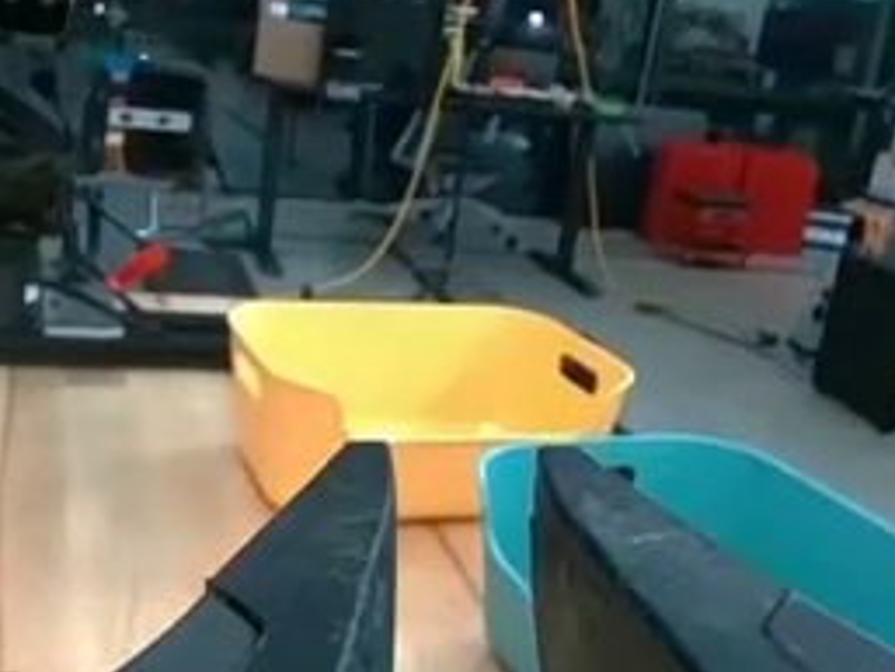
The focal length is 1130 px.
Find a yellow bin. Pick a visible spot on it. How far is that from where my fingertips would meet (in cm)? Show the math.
Where the fingertips would meet: pixel (486, 510), depth ~ 10.9 cm
Yellow bin: pixel (440, 381), depth ~ 69.6 cm
Ahead = object depth - fingertip depth = 69.6 - 10.9 = 58.7 cm
Right of the fingertips ~ 2.9 cm
Down from the fingertips ~ 2.0 cm
Total distance = sqrt(ahead**2 + right**2 + down**2) = sqrt(58.7**2 + 2.9**2 + 2.0**2) = 58.8 cm
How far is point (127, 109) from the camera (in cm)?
59.6
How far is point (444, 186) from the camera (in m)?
4.926
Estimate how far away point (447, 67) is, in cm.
404.1
